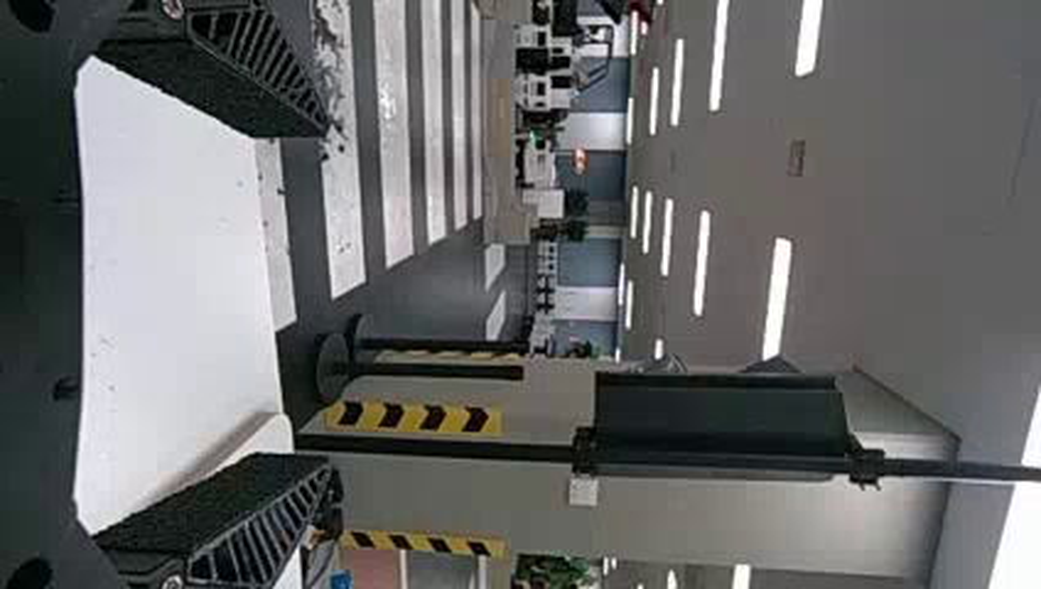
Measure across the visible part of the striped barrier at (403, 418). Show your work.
Physical span ≈ 79.1 cm
Endpoints: (325, 415), (499, 422)
Apparent span = √((499 - 325)² + (422 - 415)²) = 174 px
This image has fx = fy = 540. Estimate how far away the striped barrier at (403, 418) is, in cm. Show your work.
Distance = focal length · physical span / apparent span = 540 · 79.1 / 174 = 245.5 cm
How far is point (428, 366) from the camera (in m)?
2.33
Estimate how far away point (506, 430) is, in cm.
234.3
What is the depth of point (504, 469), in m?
2.38
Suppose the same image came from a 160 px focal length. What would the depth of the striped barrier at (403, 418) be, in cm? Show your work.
Distance = focal length · physical span / apparent span = 160 · 79.1 / 174 = 72.7 cm
